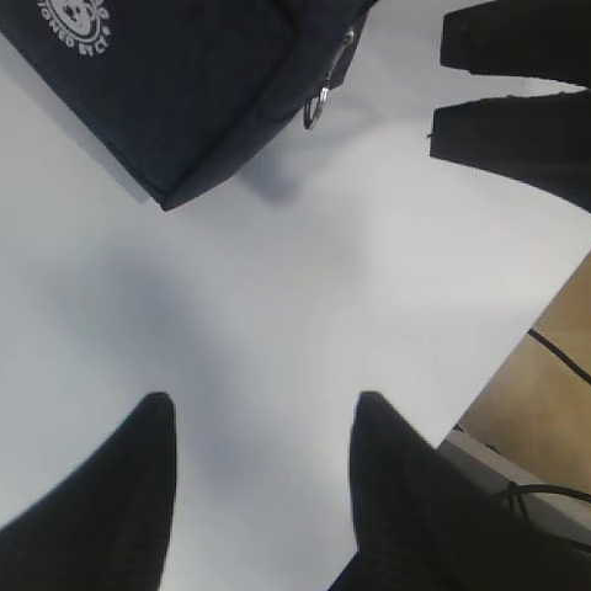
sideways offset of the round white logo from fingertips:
left by 0.06 m
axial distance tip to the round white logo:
0.12 m
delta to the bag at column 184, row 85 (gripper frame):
left by 0.03 m; up by 0.06 m; forward by 0.11 m
